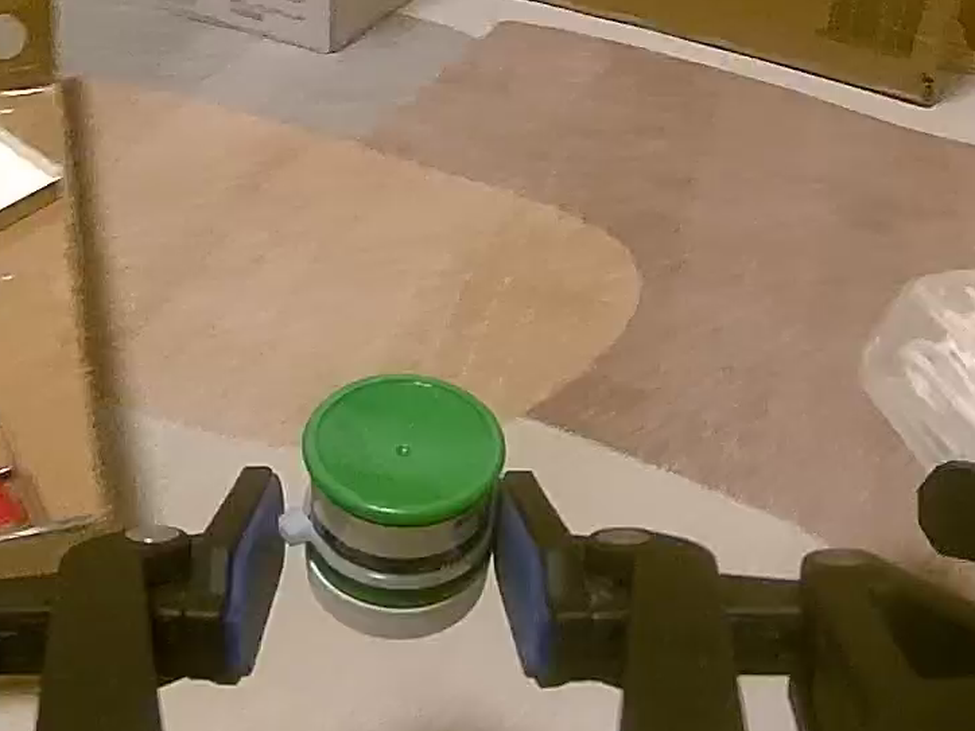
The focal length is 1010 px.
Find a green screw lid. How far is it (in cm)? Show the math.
Location: (400, 448)
Edges: (302, 450), (504, 450)
Size in the image = 504 - 302 = 202 px
Actual size ~ 2.9 cm
Distance = focal length * actual size / size in the image = 1010 * 2.9 / 202 = 14.5 cm
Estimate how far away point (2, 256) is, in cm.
37.4
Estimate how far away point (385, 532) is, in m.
0.133
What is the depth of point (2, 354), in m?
0.333
